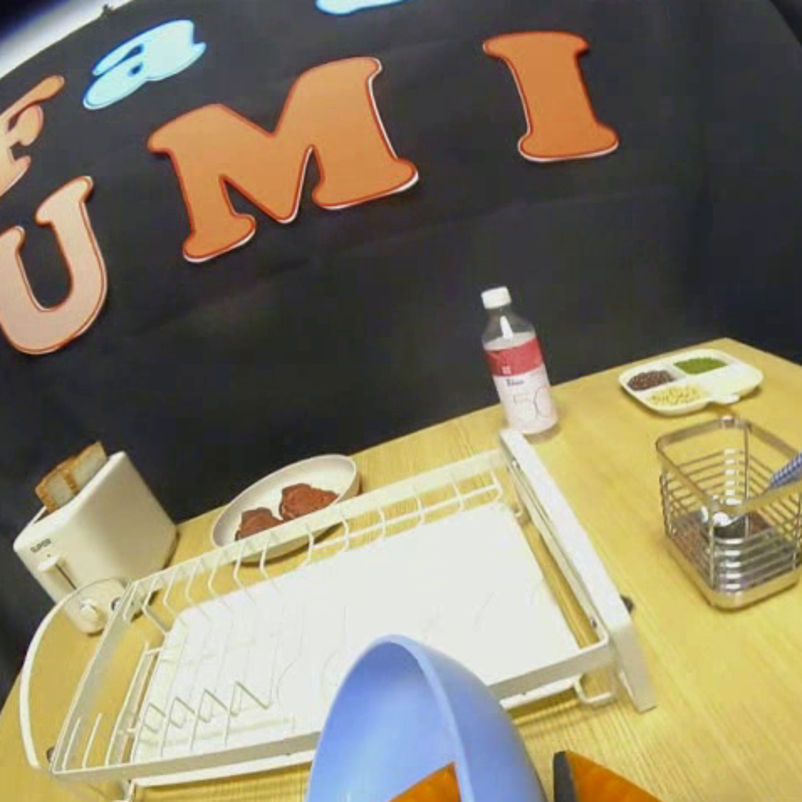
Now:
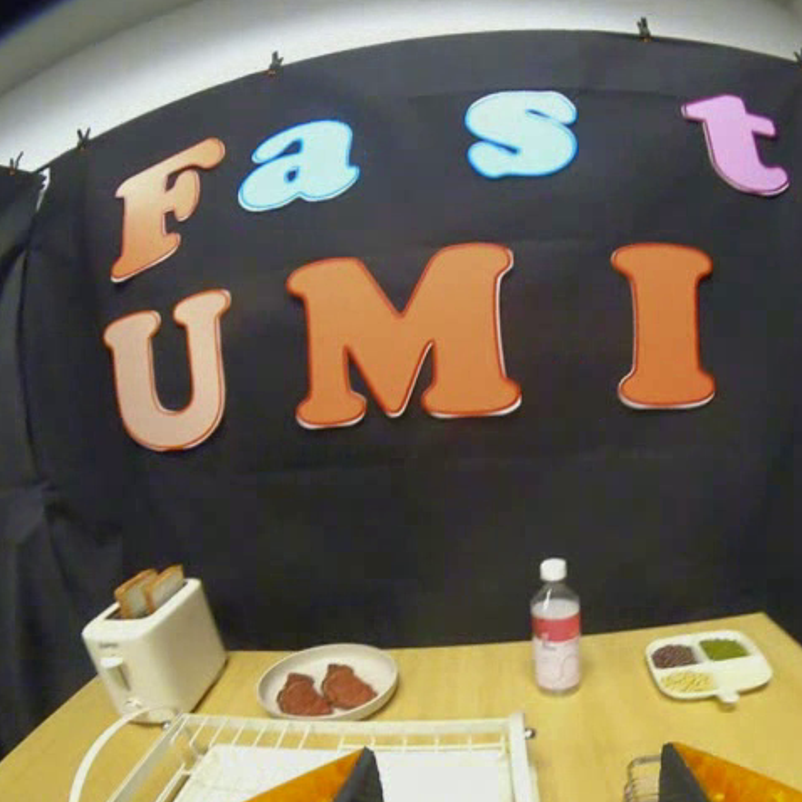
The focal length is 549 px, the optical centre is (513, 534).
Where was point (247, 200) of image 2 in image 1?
[93, 102]
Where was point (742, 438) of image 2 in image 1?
[656, 179]
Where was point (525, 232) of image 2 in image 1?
[389, 43]
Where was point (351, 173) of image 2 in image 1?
[197, 48]
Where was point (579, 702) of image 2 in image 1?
[564, 441]
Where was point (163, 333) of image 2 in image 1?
[29, 240]
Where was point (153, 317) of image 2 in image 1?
[16, 232]
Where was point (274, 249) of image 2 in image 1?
[128, 127]
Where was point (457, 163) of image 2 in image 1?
[306, 11]
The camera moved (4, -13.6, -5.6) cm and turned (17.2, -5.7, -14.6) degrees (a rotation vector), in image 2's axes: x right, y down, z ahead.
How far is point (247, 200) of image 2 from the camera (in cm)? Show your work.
In image 1: (93, 102)
Lens distortion: too large to triangulate
Depth ~ 67.8 cm
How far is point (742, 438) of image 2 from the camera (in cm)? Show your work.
In image 1: (656, 179)
Lens distortion: too large to triangulate
Depth ~ 78.6 cm
